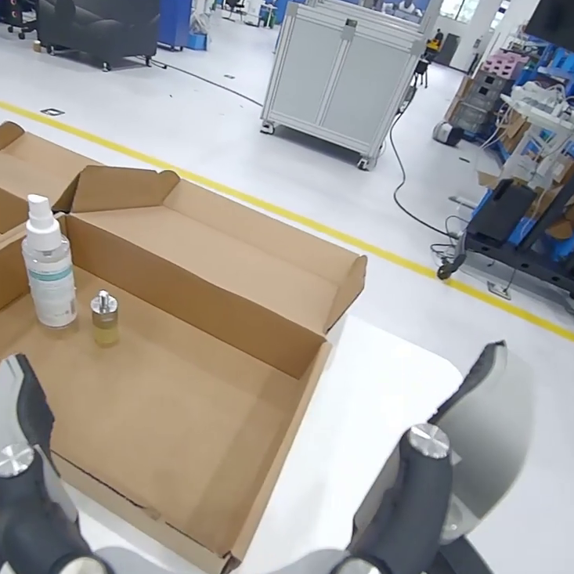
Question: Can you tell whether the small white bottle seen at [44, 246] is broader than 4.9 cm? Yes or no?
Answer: no

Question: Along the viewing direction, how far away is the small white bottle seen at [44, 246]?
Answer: 32.1 cm

